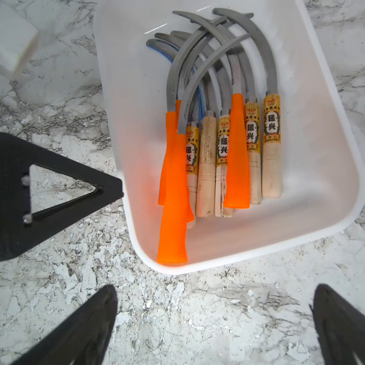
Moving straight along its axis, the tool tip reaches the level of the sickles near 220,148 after 19.7 cm.
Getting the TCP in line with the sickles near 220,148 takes 1.2 cm right and 0.3 cm up.
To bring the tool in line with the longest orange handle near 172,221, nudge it left.
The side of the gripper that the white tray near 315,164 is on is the right.
